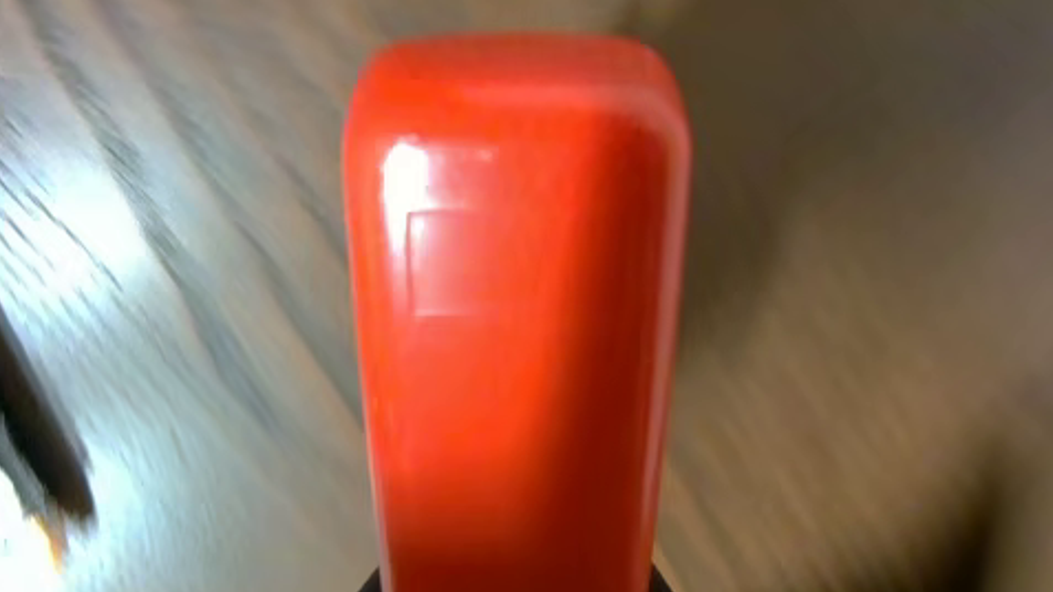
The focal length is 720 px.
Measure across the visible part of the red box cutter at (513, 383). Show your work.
True size ≈ 2.5 cm
Edge pixels: (363, 383), (667, 383)
Size in the image = 667 - 363 = 304 px
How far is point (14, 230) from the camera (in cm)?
14.8
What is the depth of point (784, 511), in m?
0.193
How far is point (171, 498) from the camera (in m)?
0.171
